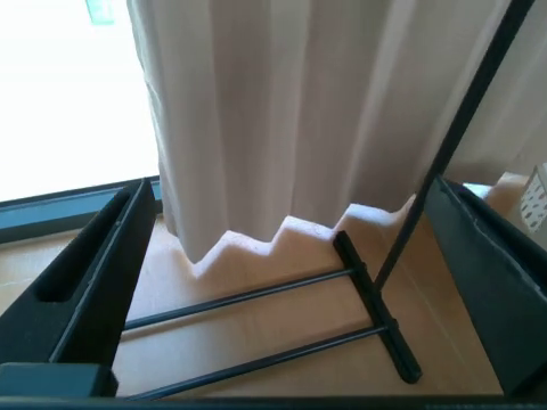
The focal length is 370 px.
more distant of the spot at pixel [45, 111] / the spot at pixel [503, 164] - the spot at pixel [503, 164]
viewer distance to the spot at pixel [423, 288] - 99.1 cm
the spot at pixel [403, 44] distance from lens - 77.8 cm
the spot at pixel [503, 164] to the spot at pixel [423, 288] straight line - 48.3 cm
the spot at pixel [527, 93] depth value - 93.9 cm
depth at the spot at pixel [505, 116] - 96.2 cm
